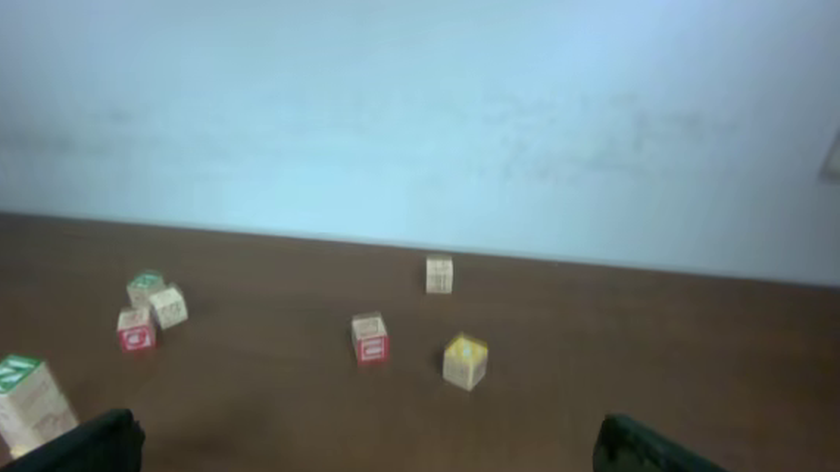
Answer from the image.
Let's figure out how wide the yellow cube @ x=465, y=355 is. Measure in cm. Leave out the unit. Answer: 4.0
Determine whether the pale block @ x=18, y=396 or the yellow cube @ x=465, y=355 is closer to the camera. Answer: pale block
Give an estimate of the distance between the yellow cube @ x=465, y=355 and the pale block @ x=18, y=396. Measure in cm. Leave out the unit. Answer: 33.4
